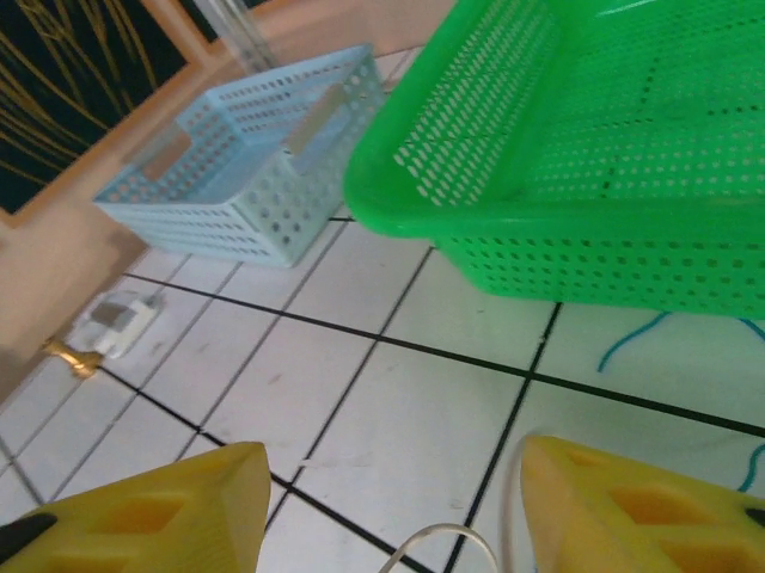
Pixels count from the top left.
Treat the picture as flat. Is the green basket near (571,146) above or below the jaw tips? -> The green basket near (571,146) appears above the jaw tips in the picture.
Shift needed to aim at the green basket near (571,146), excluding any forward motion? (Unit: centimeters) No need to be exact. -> It needs 13 cm right and 2 cm up.
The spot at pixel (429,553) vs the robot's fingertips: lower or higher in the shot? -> The spot at pixel (429,553) is lower in the shot.
